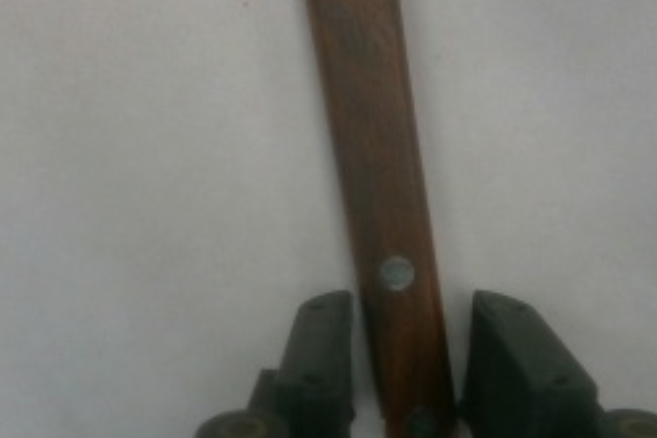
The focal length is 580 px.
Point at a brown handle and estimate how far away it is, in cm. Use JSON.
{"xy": [370, 14], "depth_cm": 8.6}
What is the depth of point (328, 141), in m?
0.109
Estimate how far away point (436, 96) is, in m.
0.108
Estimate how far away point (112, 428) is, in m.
0.115
